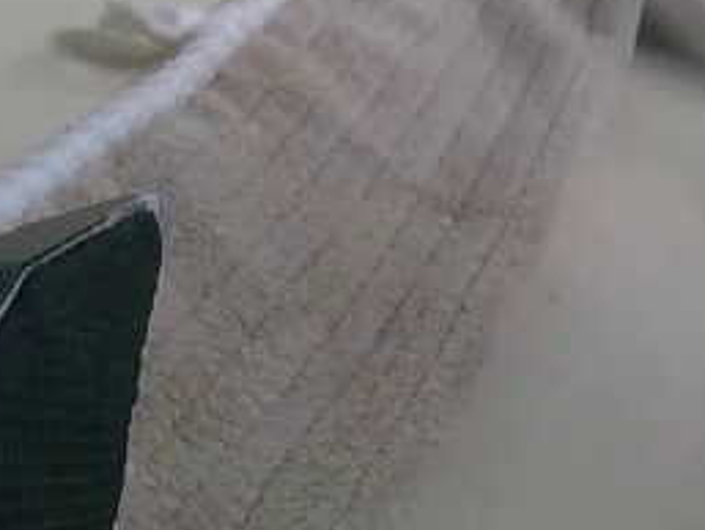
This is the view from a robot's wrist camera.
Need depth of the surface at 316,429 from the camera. About 21.6 cm.
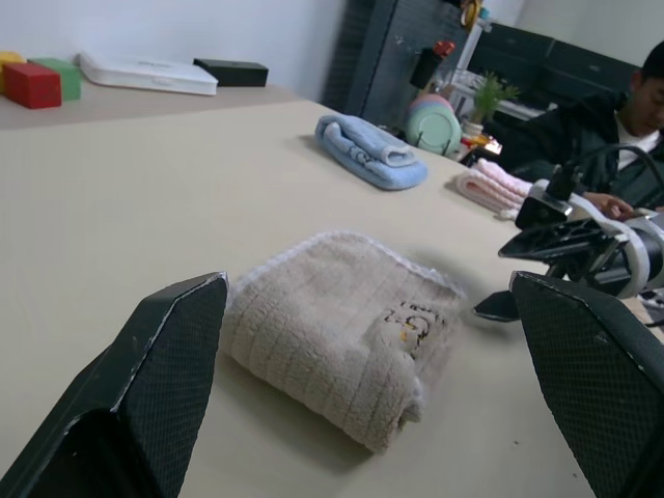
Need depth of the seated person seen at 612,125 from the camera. About 115.4 cm.
